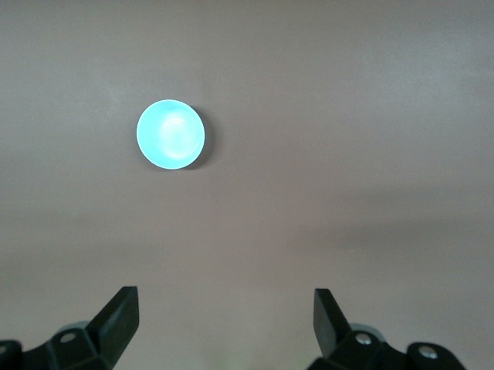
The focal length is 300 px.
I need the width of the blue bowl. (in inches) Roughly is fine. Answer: 5 inches
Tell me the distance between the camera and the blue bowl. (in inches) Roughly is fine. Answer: 22 inches
